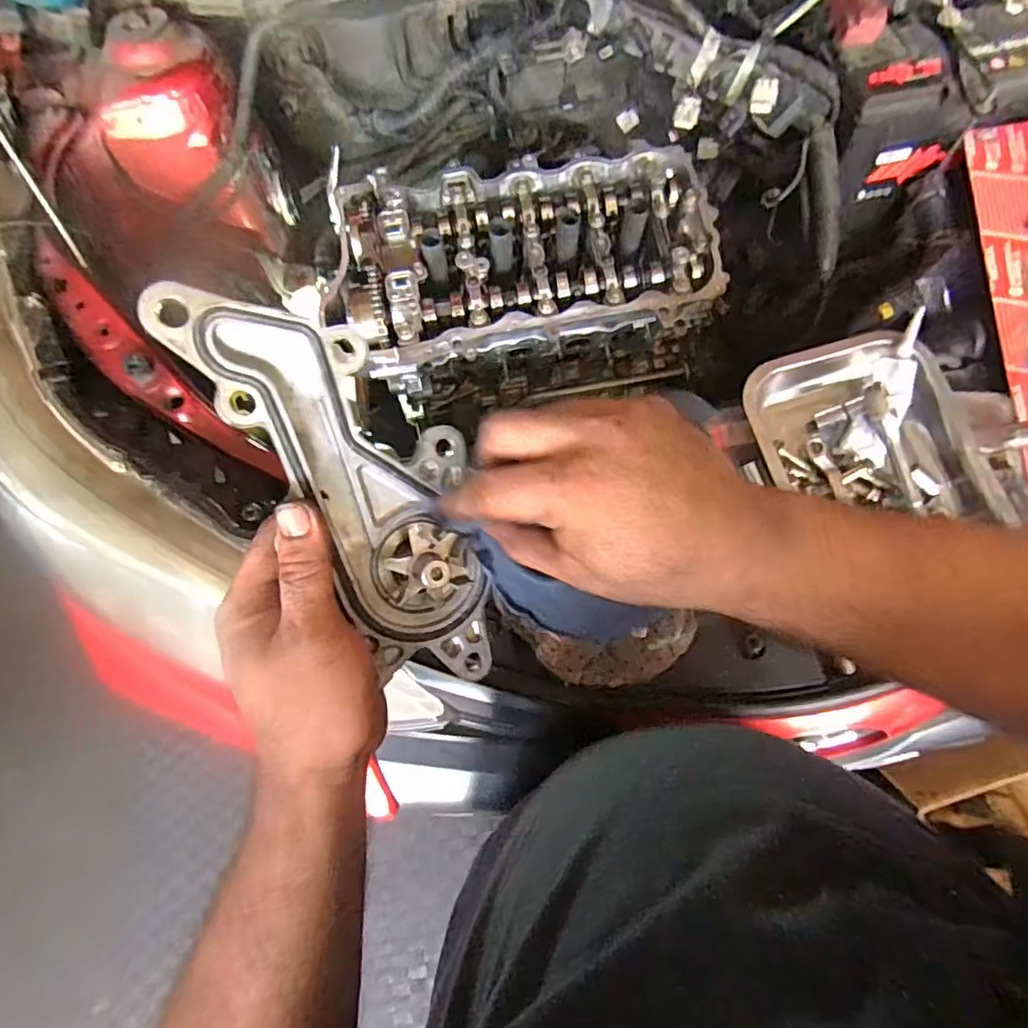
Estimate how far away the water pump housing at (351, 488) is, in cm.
28.1
